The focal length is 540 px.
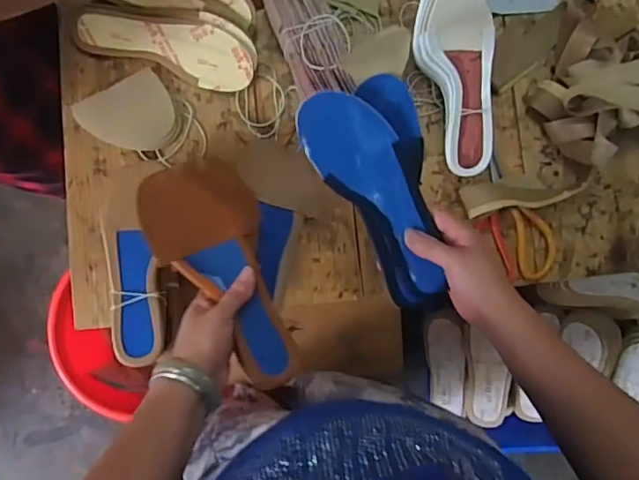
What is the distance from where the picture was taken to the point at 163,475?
43.4 centimetres

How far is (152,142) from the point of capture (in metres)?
0.702

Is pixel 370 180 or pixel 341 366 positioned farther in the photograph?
pixel 341 366

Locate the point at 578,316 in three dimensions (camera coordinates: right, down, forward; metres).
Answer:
(0.553, 0.163, 1.139)

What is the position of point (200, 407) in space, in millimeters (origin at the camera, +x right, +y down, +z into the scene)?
(-106, 149, 486)

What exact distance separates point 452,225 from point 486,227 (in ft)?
0.708

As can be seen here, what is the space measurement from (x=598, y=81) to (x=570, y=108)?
4.6 cm

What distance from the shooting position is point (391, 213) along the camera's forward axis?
527 millimetres

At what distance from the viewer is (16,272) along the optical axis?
1.397m

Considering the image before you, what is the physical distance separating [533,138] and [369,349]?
445mm

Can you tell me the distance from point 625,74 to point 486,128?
0.204 m

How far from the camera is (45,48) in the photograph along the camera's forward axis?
716mm

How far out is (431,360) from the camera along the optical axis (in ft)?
4.012

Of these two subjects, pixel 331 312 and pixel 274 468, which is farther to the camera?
pixel 331 312

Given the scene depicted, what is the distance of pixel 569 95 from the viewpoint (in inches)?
27.71

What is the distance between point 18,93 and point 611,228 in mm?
825

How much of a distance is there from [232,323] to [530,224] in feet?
1.409

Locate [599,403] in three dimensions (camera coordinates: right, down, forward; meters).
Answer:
(0.226, 0.132, 0.431)

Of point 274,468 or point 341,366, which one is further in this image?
point 341,366

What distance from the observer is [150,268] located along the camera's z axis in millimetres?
596

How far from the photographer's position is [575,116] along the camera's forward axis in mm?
707

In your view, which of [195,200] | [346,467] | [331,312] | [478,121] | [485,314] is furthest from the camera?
[331,312]

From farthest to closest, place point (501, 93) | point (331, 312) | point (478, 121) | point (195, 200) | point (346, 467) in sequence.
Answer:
1. point (331, 312)
2. point (501, 93)
3. point (478, 121)
4. point (195, 200)
5. point (346, 467)
